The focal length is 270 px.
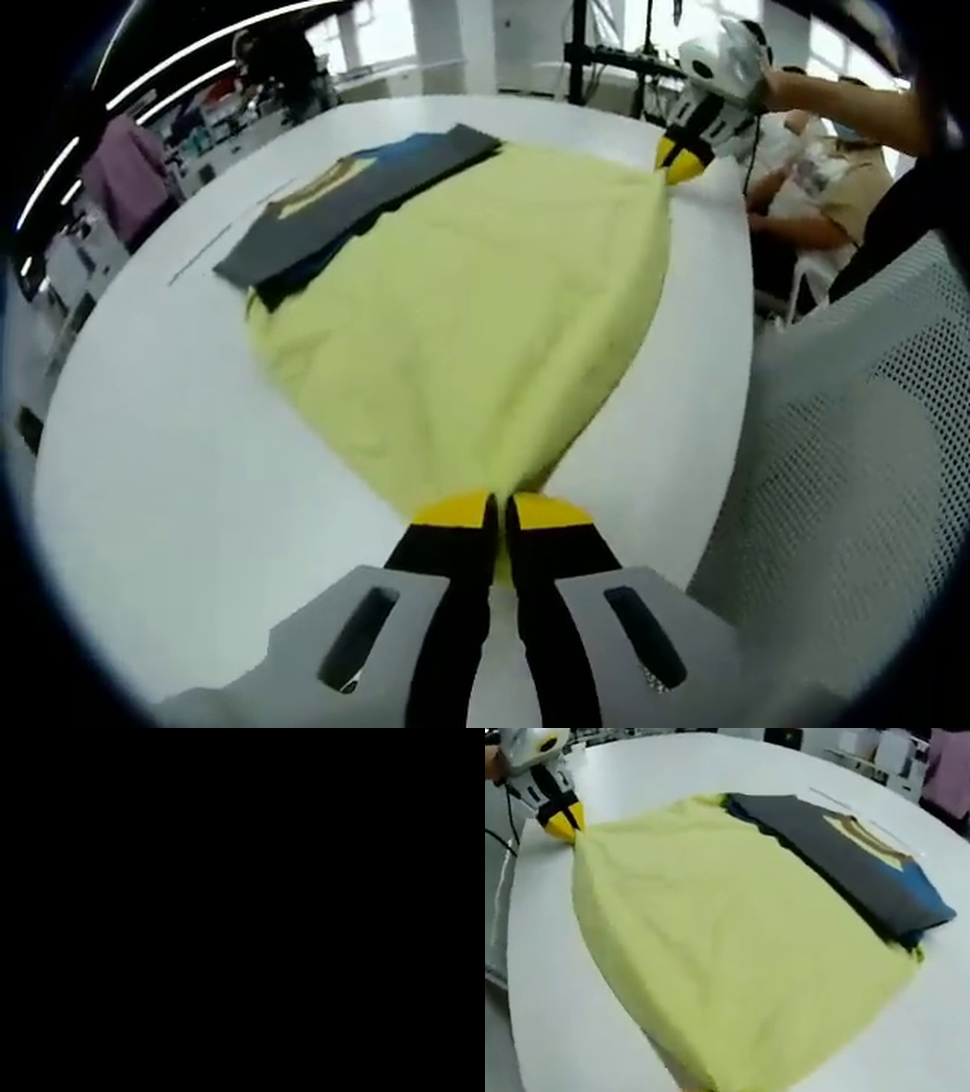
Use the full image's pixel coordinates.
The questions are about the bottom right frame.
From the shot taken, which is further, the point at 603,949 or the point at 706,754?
the point at 706,754

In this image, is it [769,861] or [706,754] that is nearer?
[769,861]

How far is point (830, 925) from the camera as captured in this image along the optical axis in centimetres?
20.7

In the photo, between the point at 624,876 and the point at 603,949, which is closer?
the point at 603,949

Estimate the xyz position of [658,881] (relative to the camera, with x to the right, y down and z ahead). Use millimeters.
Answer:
(-60, -26, 230)

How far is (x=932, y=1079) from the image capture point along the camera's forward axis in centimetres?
11.3

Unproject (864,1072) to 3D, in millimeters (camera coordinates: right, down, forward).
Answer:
(83, 90, 120)

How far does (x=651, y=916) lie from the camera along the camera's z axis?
0.644ft

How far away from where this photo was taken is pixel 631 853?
26.5 centimetres

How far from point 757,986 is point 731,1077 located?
0.060 m

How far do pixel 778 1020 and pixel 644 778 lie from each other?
1.850ft

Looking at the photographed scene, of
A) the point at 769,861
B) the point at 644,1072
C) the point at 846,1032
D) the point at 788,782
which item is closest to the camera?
the point at 644,1072

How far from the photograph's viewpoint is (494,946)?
16.9 cm

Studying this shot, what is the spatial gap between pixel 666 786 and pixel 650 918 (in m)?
0.371

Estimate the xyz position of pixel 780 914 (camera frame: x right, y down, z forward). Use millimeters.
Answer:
(42, 3, 210)

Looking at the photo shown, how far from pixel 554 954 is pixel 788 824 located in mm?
300

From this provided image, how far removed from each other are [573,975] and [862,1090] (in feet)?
0.646

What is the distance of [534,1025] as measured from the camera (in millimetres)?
123

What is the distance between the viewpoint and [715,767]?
615 millimetres

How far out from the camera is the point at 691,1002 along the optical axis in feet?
0.477

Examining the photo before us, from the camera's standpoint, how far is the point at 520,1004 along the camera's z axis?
0.132 m

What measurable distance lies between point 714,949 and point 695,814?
9.15 inches

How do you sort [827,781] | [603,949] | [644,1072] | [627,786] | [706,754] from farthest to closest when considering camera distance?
[706,754] > [827,781] > [627,786] > [603,949] > [644,1072]
